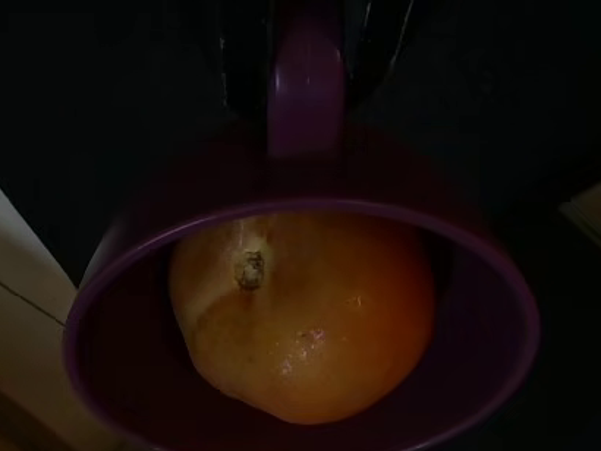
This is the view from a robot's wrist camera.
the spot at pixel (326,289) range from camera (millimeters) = 110
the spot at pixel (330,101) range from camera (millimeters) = 74
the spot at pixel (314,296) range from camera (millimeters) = 110
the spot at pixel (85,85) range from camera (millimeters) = 481
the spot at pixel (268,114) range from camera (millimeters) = 75
